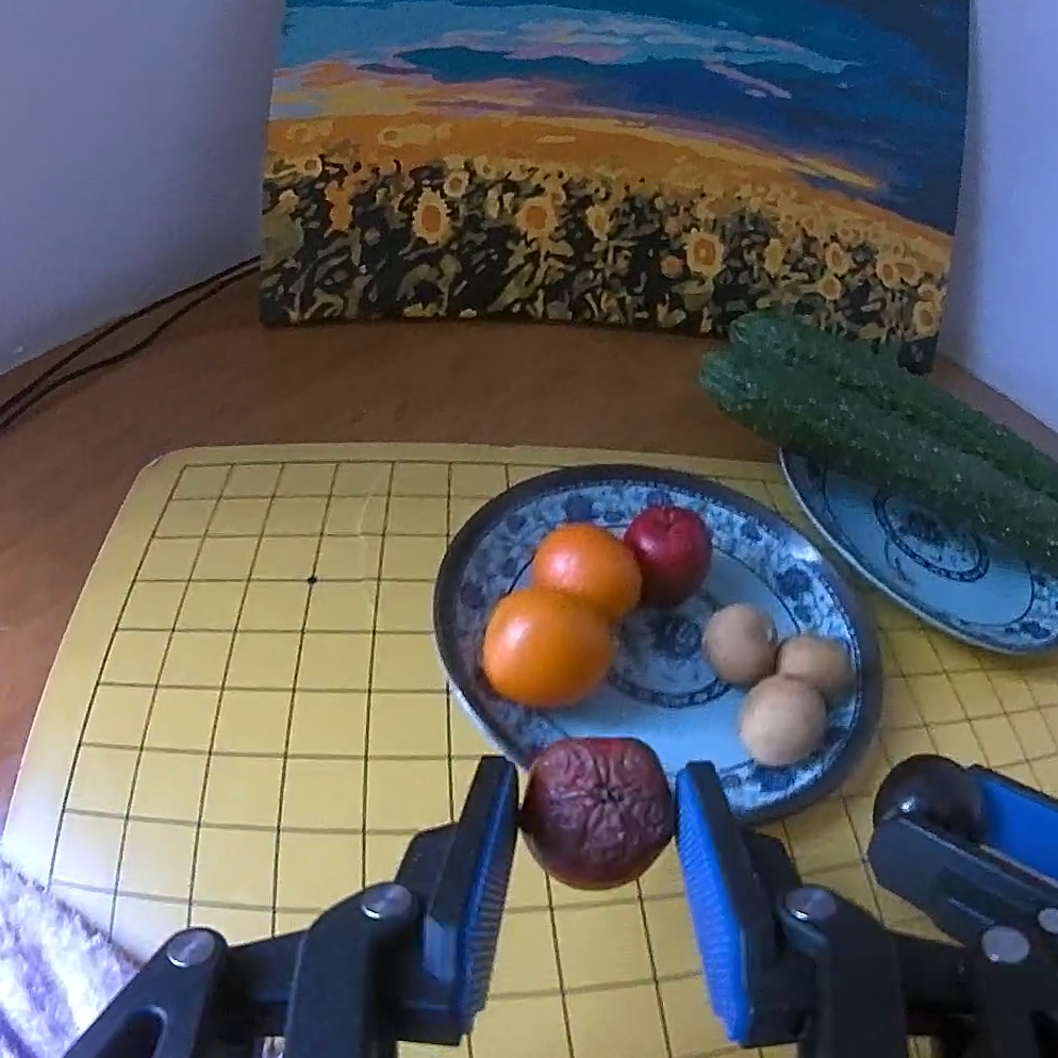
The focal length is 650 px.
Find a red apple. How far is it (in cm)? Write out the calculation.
Pixel: (667, 539)
Opposite edges: (657, 506), (685, 600)
Apparent size = sqrt((685 - 657)**2 + (600 - 506)**2) = 98 px
Real size ~ 3.2 cm
Depth = focal length * real size / apparent size = 650 * 3.2 / 98 = 21.2 cm
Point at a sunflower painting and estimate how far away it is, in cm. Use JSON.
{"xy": [661, 105], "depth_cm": 31.3}
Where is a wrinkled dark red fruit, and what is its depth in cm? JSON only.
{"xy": [596, 816], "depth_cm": 11.1}
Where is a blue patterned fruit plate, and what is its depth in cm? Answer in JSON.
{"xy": [661, 697], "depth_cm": 19.7}
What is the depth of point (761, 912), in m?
0.077
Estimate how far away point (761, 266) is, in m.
0.383
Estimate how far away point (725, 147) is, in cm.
33.5
